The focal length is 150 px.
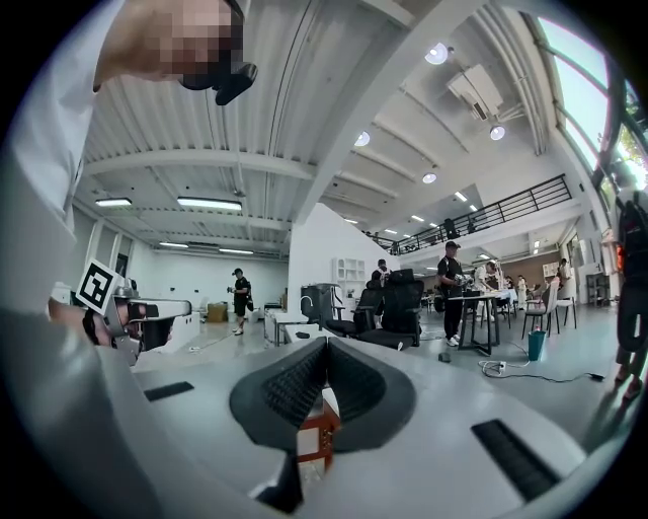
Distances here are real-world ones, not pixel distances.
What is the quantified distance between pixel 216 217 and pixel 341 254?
360.6 centimetres

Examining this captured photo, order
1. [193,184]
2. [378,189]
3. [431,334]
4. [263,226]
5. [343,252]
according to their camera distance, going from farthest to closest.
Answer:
[378,189], [343,252], [263,226], [431,334], [193,184]

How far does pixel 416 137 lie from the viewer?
169.59 inches

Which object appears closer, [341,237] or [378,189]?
[341,237]

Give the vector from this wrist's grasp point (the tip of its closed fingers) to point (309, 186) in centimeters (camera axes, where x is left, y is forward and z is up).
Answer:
(25.7, 206.4, 120.8)

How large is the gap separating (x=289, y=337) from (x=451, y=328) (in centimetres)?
264.6

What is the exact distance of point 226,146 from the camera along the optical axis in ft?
4.943

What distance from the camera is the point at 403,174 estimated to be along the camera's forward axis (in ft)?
20.353

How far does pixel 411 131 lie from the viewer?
13.454ft

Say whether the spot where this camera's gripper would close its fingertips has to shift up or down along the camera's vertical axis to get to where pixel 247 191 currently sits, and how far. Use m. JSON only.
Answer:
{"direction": "up", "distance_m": 1.364}

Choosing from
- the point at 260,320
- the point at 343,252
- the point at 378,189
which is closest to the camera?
the point at 343,252

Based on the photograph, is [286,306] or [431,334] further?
[286,306]

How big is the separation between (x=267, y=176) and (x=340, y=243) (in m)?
3.021

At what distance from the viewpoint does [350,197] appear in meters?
8.183

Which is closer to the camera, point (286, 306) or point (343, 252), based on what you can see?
point (286, 306)

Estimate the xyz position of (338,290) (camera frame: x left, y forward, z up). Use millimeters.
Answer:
(-245, 3066, -583)

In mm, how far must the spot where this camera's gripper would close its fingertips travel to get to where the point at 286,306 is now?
3800

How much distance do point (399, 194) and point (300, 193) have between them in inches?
286.54

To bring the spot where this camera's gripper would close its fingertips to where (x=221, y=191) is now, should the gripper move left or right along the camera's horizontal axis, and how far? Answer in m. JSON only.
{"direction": "left", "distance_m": 1.976}

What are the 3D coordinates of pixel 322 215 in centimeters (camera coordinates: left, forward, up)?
(13.1, 467.0, 146.1)

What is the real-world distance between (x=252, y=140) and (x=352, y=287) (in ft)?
13.689

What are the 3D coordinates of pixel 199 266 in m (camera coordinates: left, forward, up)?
(5.015, 5.017, -0.167)

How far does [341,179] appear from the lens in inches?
268.19

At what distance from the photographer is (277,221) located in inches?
145.84

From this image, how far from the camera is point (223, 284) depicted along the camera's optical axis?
527.9cm

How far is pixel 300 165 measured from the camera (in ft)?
6.324

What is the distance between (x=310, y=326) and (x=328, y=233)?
10.682ft
